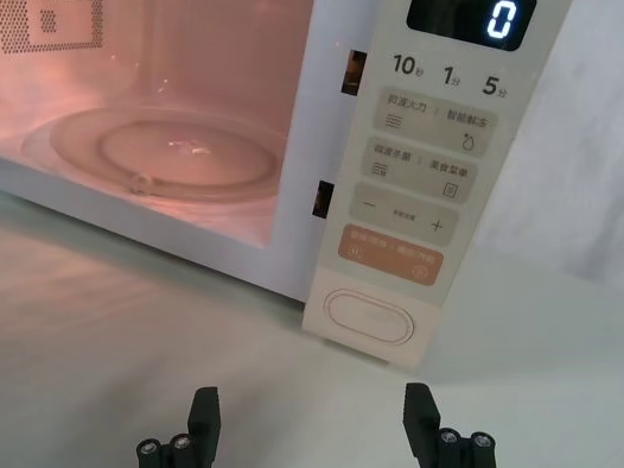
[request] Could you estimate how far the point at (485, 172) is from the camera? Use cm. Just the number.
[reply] 24.3
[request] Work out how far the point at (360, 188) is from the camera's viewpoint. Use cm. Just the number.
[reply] 26.6
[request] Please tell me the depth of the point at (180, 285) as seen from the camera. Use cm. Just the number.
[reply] 35.2
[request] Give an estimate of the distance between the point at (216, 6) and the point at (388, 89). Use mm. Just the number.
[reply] 384
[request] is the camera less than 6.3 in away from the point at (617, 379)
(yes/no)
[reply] no
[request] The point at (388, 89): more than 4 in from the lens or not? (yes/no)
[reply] yes
